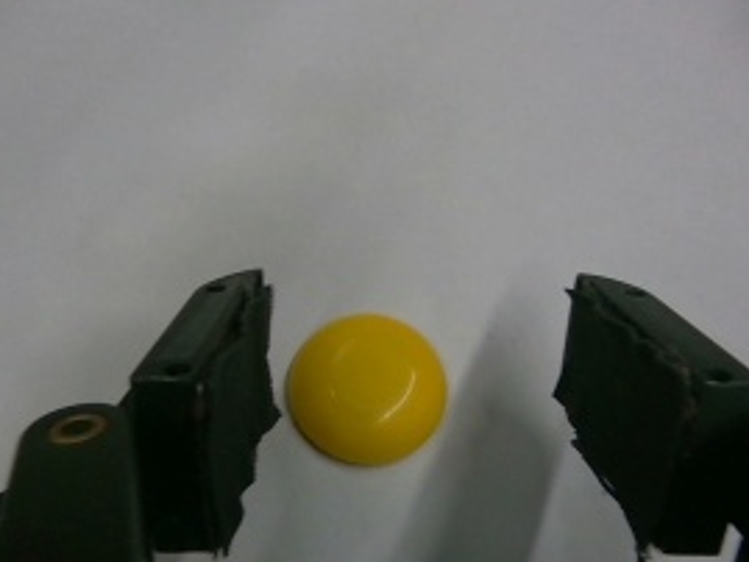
Quick check: width of the small yellow dome-shaped button?
Answer: 2.8 centimeters.
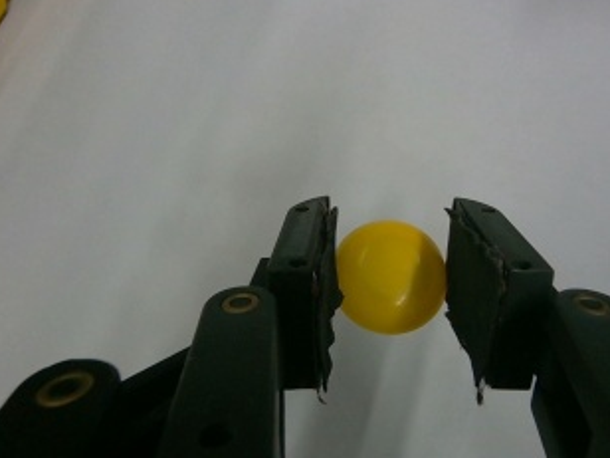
Quick check: width of the small yellow ball?
Answer: 2.3 centimeters.
